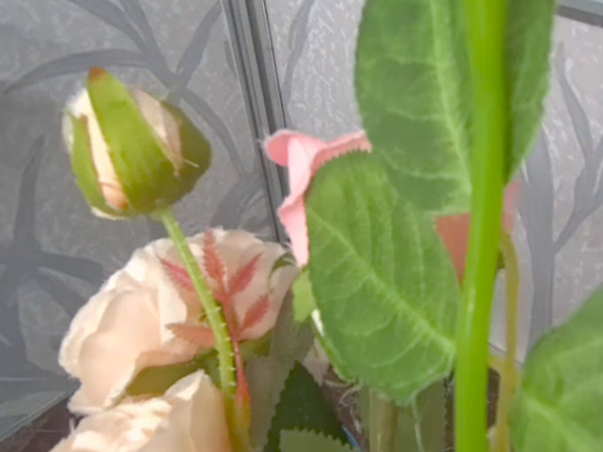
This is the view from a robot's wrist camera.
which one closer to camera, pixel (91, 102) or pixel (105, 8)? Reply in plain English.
When pixel (91, 102) and pixel (105, 8) are compared by distance to the camera, the closer is pixel (91, 102).
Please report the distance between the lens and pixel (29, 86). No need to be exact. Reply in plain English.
From the viewpoint of this photo, pixel (29, 86) is 65 cm away.
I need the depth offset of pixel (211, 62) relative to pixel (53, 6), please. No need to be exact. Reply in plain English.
Pixel (211, 62) sits deeper in the scene than pixel (53, 6), by 11 cm.
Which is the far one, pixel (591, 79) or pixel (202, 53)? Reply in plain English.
Measured from the camera, the farther of pixel (591, 79) and pixel (202, 53) is pixel (202, 53).
